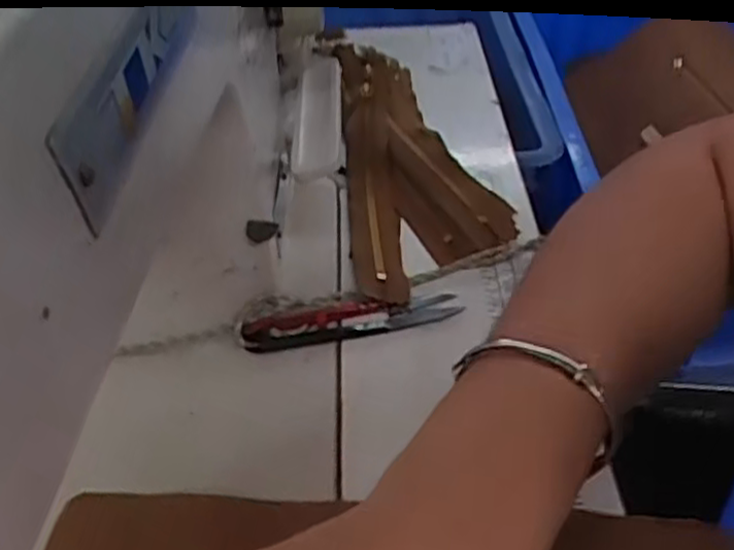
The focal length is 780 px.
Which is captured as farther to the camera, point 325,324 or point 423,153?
point 423,153

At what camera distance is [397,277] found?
40.3cm

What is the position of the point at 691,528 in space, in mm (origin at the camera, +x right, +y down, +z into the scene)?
(124, 97, 297)

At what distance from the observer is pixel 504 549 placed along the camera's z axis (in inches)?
8.69

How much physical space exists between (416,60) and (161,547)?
396 mm

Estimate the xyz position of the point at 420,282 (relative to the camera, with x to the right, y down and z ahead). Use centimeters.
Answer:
(2.7, 0.4, 40.2)

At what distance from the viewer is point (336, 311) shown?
0.382 meters

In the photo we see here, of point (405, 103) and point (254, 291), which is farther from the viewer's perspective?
point (405, 103)

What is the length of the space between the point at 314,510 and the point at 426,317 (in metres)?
0.117

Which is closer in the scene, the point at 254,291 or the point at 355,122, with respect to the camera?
the point at 254,291

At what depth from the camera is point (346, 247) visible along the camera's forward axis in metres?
0.428

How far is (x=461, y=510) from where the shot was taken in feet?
0.732

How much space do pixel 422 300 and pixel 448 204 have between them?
0.069m

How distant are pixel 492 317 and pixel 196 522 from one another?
0.562 feet

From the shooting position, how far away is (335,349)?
373mm

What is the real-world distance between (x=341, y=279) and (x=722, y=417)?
0.594 metres

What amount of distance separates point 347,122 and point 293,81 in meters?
0.062

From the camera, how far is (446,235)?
16.69 inches

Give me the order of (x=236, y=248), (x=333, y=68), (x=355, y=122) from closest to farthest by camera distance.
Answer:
(x=236, y=248) → (x=333, y=68) → (x=355, y=122)

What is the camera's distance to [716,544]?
29.3 centimetres

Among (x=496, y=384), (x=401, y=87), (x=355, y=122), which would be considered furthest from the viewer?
(x=401, y=87)

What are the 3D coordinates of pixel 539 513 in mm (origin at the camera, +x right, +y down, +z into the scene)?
(51, 71, 231)

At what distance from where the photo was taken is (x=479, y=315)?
0.386 metres
